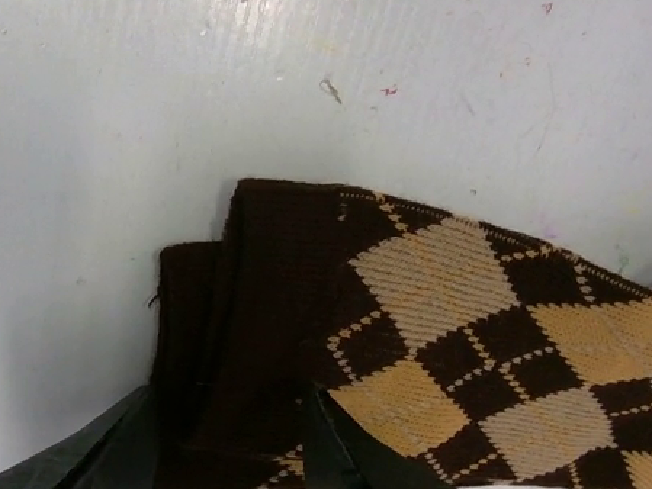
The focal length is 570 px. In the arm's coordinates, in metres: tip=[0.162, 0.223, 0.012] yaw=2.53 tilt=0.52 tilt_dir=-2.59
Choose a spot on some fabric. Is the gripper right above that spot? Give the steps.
Fabric: at (495, 357)
Where the gripper would land: (228, 397)
Gap right in the picture ~ 0.076 m
Gap up in the picture ~ 0.005 m
Picture right, in the arm's axes = (cos(yaw), sin(yaw)) = (cos(2.53), sin(2.53)) = (-0.819, 0.574)
Picture up, in the arm's axes = (-sin(yaw), cos(yaw)) = (-0.574, -0.819)
Move = gap right * picture right + gap up * picture up = 0.076 * (-0.819, 0.574) + 0.005 * (-0.574, -0.819) = (-0.065, 0.040) m
New position = tip + move = (0.162, 0.223) + (-0.065, 0.040) = (0.097, 0.263) m
Length of the move = sqrt((-0.065)**2 + 0.040**2) = 0.076 m
Lined up (within 0.02 m)? 0.076 >= 0.02, so no
